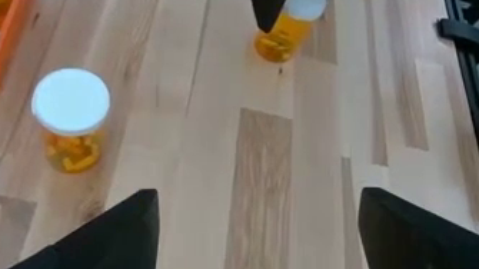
Operator: Which side of the pill bottle @ (70, 100), left or right in the camera view, faces away from the round white cap @ (306, 2)?
Robot: Left.
Operator: Which way, left or right in the camera's view, would the round white cap @ (306, 2) move if kicked on the side turned toward the pill bottle @ (70, 100)?
Robot: Right.
